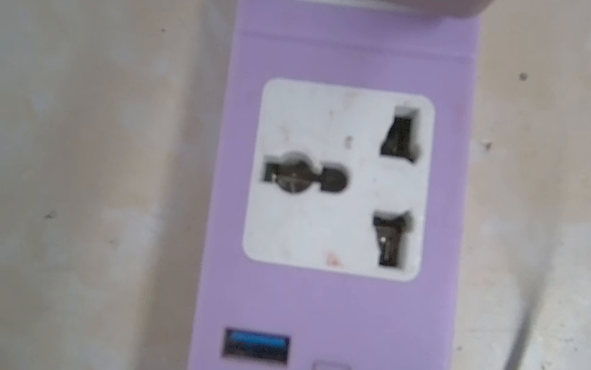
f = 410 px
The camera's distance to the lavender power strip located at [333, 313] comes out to 70 mm.
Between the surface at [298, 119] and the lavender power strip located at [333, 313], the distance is 32 mm.
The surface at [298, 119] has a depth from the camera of 74 mm.
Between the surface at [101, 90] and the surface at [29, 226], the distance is 36 mm.
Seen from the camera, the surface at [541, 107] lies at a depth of 105 mm.
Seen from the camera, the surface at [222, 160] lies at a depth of 74 mm.
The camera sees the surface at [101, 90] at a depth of 102 mm.
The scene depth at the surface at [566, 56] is 107 mm.
